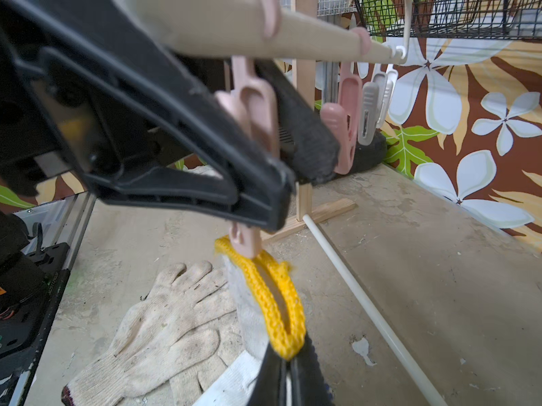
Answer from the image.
The z-distance from the camera to the spot at 305,56 is 6.7 cm.
Between the spot at 477,184 and the spot at 451,46, the distance is 24.6 cm.
The spot at 81,211 sits 57.4 cm from the camera.
